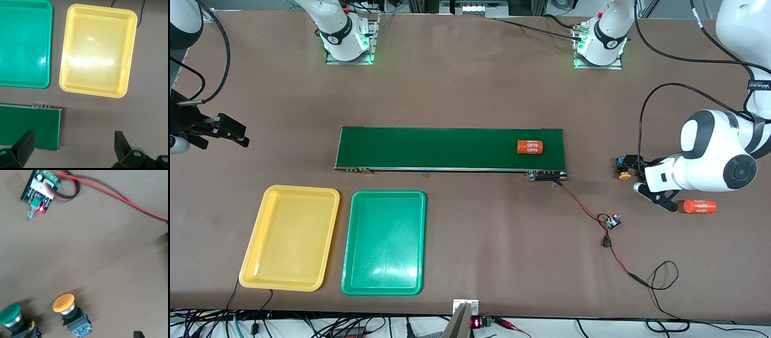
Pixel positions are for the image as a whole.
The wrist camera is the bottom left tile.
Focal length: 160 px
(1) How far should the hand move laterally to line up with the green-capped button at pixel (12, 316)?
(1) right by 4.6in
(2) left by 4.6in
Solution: 2
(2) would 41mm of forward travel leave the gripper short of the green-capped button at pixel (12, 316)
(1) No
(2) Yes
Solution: 2
